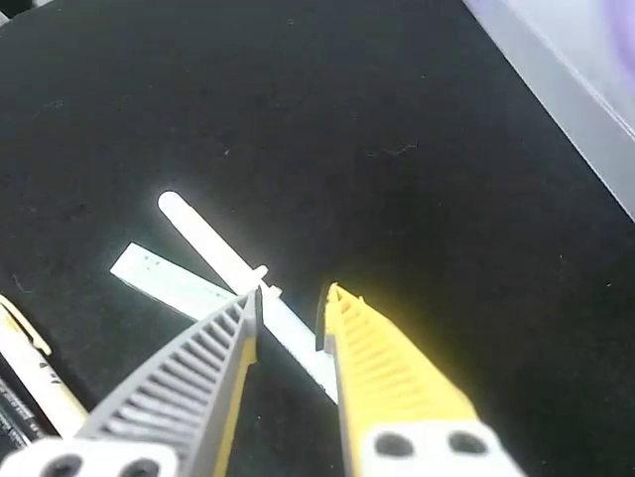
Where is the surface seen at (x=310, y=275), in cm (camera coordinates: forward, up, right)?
(20.9, -2.0, 0.2)

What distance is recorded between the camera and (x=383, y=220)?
0.721ft

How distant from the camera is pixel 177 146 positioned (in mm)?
261

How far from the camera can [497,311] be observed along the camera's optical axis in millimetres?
190

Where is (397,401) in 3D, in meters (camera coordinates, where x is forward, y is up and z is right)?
(0.087, -0.033, 0.017)

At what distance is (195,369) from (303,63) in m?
0.235

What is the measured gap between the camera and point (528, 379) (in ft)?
0.574

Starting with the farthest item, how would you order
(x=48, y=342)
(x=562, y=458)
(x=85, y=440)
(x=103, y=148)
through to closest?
(x=103, y=148)
(x=48, y=342)
(x=562, y=458)
(x=85, y=440)

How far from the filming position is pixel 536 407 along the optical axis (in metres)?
0.170

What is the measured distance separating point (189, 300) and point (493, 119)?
0.183 m

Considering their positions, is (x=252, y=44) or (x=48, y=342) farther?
(x=252, y=44)

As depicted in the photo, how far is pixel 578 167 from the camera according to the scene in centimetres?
22.2

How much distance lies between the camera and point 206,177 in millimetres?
246

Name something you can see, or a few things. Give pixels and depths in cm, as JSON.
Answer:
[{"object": "slim white pen", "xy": [207, 238], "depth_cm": 22.3}]

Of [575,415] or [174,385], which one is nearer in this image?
[174,385]

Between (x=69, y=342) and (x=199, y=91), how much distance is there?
6.40 inches

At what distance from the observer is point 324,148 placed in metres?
0.247

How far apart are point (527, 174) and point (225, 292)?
0.157 meters
